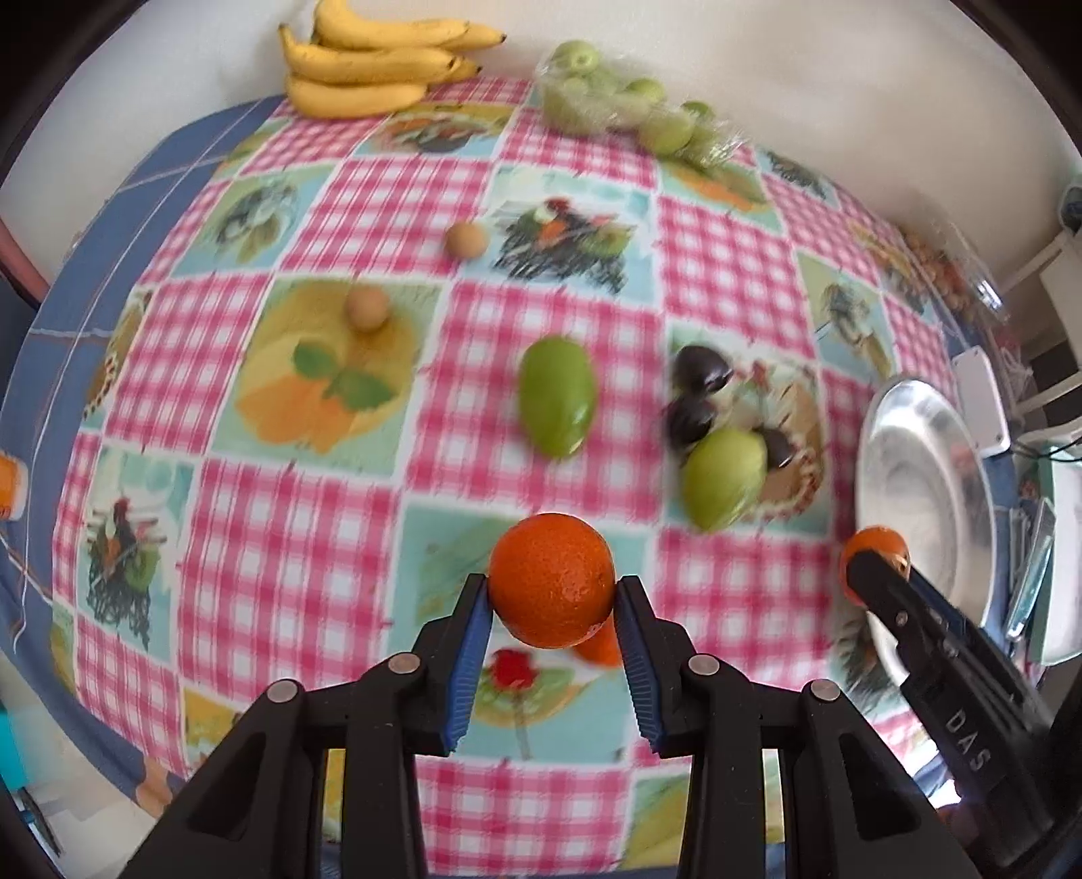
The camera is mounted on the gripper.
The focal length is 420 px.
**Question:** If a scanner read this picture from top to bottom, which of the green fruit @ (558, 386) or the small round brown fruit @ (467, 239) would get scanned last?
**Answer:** The green fruit.

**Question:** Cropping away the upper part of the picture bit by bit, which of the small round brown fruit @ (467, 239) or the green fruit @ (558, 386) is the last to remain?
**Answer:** The green fruit.

